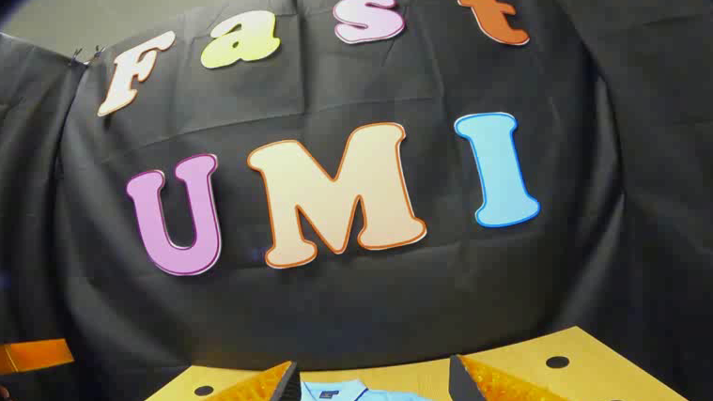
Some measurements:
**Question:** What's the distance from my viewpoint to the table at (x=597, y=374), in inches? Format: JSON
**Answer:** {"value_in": 13.7}

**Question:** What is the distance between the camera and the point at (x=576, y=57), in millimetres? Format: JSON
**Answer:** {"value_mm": 702}

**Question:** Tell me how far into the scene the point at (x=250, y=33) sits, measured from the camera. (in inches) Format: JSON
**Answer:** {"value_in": 28.2}

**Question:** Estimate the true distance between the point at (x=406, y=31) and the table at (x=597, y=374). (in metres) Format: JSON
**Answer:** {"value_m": 1.052}

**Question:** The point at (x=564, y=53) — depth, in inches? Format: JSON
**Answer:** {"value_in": 27.8}

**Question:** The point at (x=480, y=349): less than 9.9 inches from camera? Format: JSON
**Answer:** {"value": false}

